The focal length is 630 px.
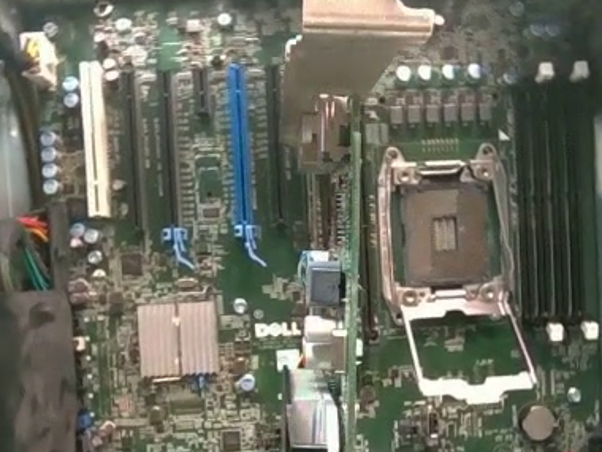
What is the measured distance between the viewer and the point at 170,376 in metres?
0.349

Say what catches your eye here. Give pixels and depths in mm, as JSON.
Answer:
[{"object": "processor socket", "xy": [450, 262], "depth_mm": 365}, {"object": "motherboard", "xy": [187, 268], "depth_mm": 359}]

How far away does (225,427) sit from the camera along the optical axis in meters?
0.354

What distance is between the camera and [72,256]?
355mm

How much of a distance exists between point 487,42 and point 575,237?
0.410ft

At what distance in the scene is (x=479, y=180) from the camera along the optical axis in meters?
0.369

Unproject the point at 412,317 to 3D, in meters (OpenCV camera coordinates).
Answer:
(0.063, 0.052, 0.350)

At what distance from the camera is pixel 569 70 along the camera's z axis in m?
0.374

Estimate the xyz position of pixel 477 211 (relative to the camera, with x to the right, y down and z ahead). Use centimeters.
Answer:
(10.2, -0.8, 36.8)

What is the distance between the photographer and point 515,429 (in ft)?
1.189

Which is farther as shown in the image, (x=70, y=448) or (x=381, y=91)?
(x=381, y=91)

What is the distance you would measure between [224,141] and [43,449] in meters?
0.191

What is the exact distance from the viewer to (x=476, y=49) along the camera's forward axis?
1.237ft

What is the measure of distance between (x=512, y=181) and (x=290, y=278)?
5.57 inches

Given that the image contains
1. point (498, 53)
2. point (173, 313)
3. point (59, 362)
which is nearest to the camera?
point (59, 362)

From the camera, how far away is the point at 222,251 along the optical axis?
361 mm

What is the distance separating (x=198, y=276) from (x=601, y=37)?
0.265 m

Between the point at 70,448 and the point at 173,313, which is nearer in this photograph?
the point at 70,448
